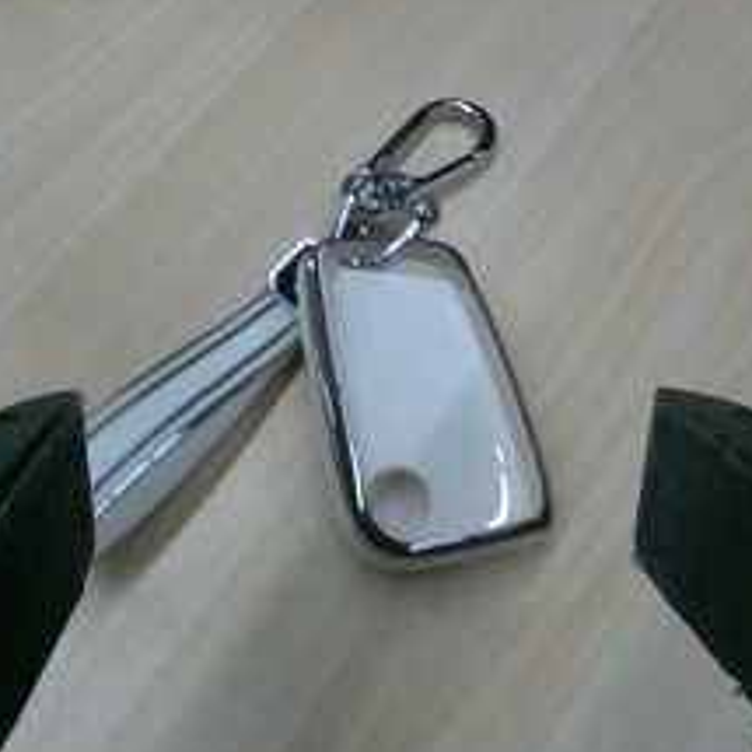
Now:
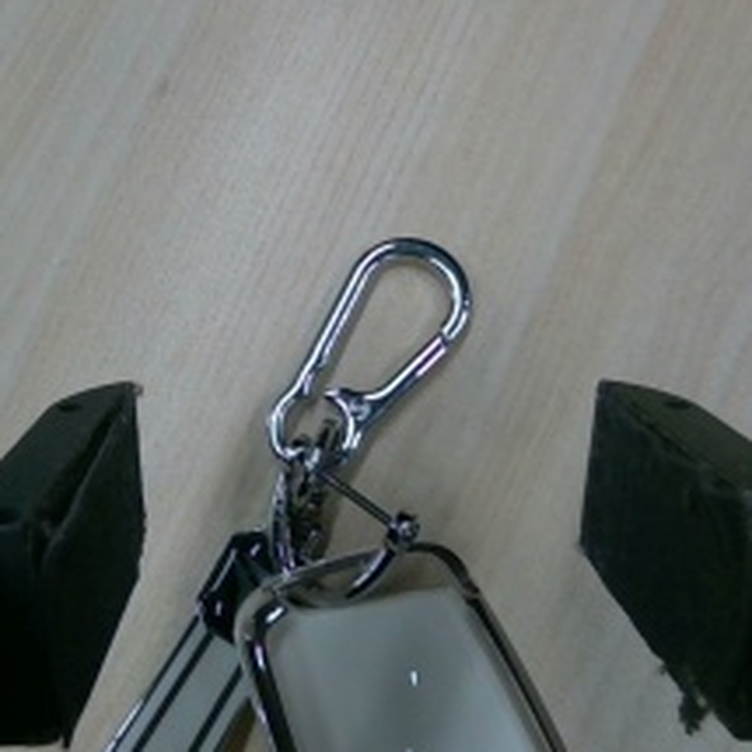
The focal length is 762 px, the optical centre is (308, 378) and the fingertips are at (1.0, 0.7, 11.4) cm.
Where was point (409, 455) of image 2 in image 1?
[439, 226]
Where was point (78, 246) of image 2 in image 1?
[232, 86]
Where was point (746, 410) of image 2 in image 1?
[687, 237]
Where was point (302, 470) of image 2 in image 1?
[363, 202]
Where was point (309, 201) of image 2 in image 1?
[397, 76]
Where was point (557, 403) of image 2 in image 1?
[549, 215]
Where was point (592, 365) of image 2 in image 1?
[579, 196]
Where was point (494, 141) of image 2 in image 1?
[529, 62]
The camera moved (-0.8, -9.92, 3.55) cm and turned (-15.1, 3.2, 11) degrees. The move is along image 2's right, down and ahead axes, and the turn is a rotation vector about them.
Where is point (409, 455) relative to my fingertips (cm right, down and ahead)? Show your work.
Same point in image 1: (439, 226)
Lens distortion: small
With the camera's turn undone = (439, 226) rotated by (15.1, -3.2, -11) degrees = (352, -18)
Disparity in y = -18 - 455 = -473 px
Pixels from centre = -18 - 378 = -396 px
Depth = (focal length × move down - pixels from centre × move ahead) / disparity = (762 × (-9.92) - (-396) × 3.55) / (-473) = (-7559.04 - (-1405.8)) / (-473) = -6153.24 / (-473) = 13.0 cm
Right of the camera = (x - centre x) × depth / focal length = (409 - 308) × 13.0 / 762 = 1.7 cm
Down from the camera = (y - centre y) × depth / focal length = (455 - 378) × 13.0 / 762 = 1.3 cm
Offset = (right, down, depth) - fingertips = (1.7, 1.3, 13.0) - (1.0, 0.7, 11.4) = (0.7, 0.6, 1.6) cm
Between the fingers? maybe
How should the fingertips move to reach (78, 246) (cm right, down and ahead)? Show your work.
Same point in image 1: (232, 86)
Lens distortion: small
With the camera's turn undone = (232, 86) rotated by (15.1, -3.2, -11) degrees = (89, -151)
Disparity in y = -151 - 246 = -397 px
Pixels from centre = -151 - 378 = -529 px
Depth = (focal length × move down - pixels from centre × move ahead) / disparity = (762 × (-9.92) - (-529) × 3.55) / (-397) = (-7559.04 - (-1877.95)) / (-397) = -5681.09 / (-397) = 14.3 cm
Right of the camera = (x - centre x) × depth / focal length = (78 - 308) × 14.3 / 762 = -4.3 cm
Down from the camera = (y - centre y) × depth / focal length = (246 - 378) × 14.3 / 762 = -2.5 cm
Offset = (right, down, depth) - fingertips = (-4.3, -2.5, 14.3) - (1.0, 0.7, 11.4) = (-5.3, -3.2, 2.9) cm
Between the fingers? no
